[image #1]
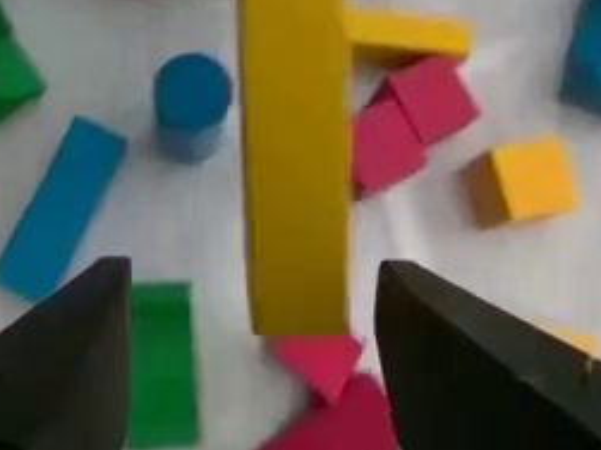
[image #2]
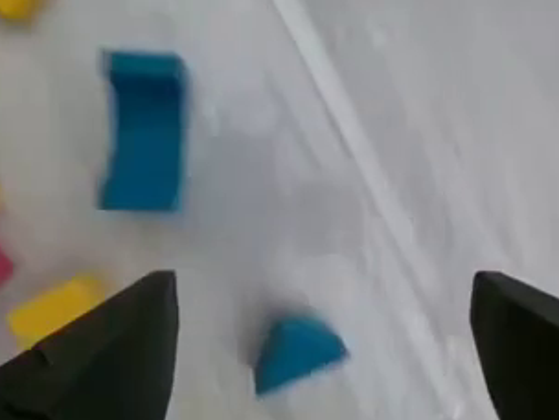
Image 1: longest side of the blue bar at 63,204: 8 cm
